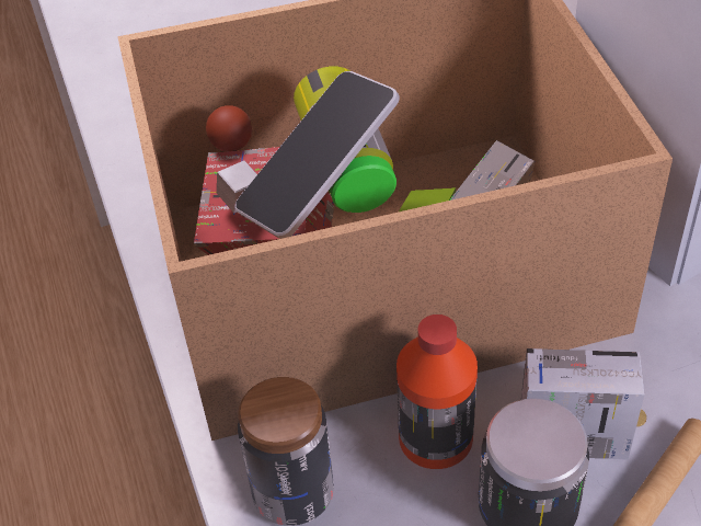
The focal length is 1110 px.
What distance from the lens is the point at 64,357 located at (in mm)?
2150

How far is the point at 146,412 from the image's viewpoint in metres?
2.053

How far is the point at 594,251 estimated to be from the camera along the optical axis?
922 mm

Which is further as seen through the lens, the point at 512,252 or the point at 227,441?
the point at 227,441

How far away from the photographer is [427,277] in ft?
2.917

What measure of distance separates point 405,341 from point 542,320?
0.419 ft

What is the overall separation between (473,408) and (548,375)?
69 mm

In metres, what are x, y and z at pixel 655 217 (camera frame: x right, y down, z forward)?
(0.253, -0.038, 0.911)

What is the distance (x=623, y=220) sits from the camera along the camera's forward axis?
90.3cm

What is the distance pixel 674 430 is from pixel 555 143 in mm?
307

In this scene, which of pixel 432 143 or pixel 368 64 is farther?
pixel 432 143

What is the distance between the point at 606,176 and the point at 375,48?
0.316 metres

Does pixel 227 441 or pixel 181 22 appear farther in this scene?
pixel 181 22

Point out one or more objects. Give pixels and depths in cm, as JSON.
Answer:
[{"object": "jar", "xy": [532, 466], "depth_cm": 82.2}, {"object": "ball", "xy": [229, 128], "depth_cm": 101.6}, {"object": "bottle", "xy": [436, 395], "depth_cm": 86.2}]

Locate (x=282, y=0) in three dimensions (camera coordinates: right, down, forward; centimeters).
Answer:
(-8.7, -33.4, 141.2)

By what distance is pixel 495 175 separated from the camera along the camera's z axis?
1.080 m

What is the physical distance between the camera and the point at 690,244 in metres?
1.022

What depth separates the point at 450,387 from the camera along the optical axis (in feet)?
2.826
